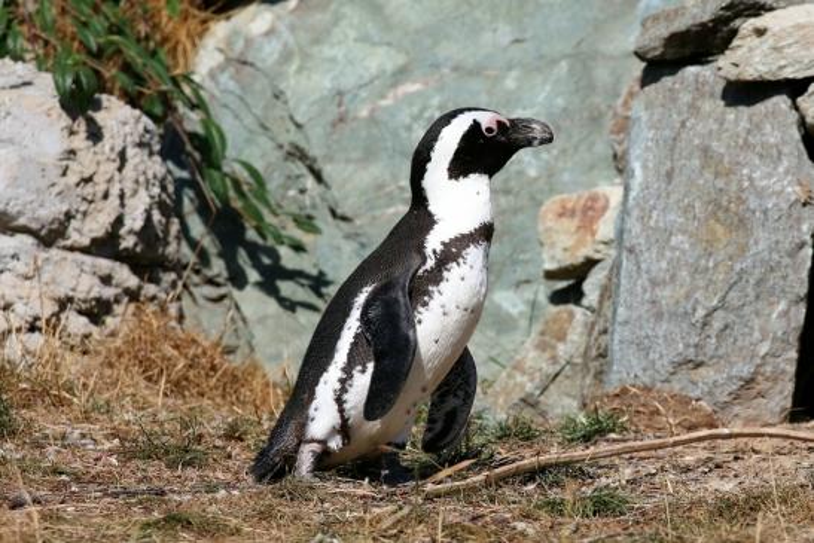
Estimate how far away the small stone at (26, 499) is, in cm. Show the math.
Edges: (8, 503), (40, 497)
True span ≈ 8.7 cm
Span in the image = √((40 − 8)² + (503 − 497)²) = 33 px
Focal length ≈ 3210 px
Depth = focal length × true span / span in the image = 3210 × 8.7 / 33 = 846.3 cm
